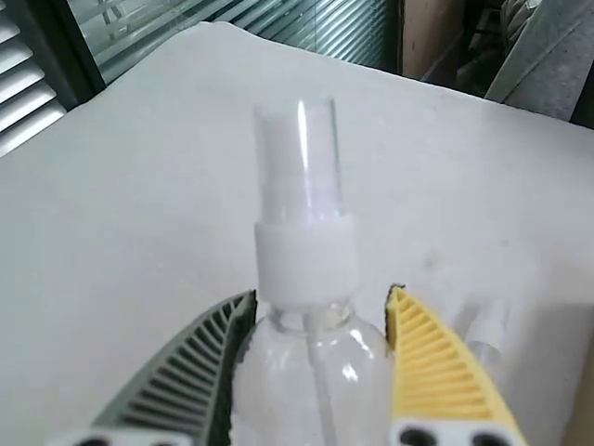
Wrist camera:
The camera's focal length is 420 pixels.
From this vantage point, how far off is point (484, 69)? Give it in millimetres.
around 1673 mm

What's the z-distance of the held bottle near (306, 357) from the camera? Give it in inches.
around 4.9 in

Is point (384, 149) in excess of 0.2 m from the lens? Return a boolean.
true

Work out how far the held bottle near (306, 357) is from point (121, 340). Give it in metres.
around 0.215 m

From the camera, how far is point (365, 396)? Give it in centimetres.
around 12.3 cm

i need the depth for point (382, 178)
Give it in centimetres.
around 37.3 cm

